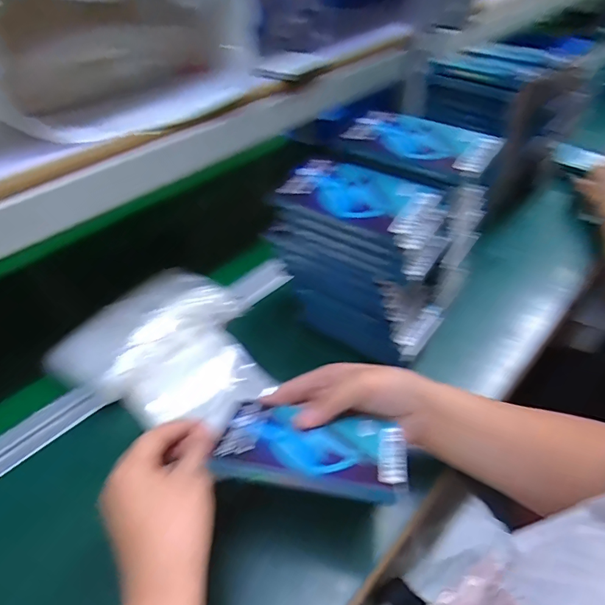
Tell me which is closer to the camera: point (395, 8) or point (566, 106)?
point (566, 106)

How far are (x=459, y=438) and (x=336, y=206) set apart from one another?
0.218 m

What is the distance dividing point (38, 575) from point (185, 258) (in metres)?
0.494

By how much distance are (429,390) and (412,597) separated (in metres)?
0.178

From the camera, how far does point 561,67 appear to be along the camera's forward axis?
21.06 inches

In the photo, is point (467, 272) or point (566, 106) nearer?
point (467, 272)

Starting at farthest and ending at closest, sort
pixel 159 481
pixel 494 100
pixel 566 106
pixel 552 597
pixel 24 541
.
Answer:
1. pixel 566 106
2. pixel 494 100
3. pixel 24 541
4. pixel 159 481
5. pixel 552 597

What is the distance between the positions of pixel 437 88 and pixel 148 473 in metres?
0.551

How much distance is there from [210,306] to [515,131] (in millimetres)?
477

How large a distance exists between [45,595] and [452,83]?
0.690 m

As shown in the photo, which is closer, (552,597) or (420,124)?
(552,597)

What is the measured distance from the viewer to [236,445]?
0.986 ft

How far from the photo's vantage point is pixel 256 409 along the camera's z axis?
0.345 metres

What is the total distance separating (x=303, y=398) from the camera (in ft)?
1.165

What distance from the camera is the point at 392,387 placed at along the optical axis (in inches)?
13.18

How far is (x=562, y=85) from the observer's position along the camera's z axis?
1.894 ft

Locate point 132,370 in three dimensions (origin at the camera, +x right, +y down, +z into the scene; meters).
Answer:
(-0.171, 0.068, 0.423)

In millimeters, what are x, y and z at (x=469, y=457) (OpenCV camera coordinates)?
(133, 124, 337)

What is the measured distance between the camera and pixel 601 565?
0.213 m

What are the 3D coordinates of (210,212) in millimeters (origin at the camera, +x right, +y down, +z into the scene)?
(-147, -144, 673)

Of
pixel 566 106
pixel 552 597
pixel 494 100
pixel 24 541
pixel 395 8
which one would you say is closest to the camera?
pixel 552 597

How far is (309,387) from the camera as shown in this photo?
14.00 inches

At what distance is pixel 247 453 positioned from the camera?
0.294 m
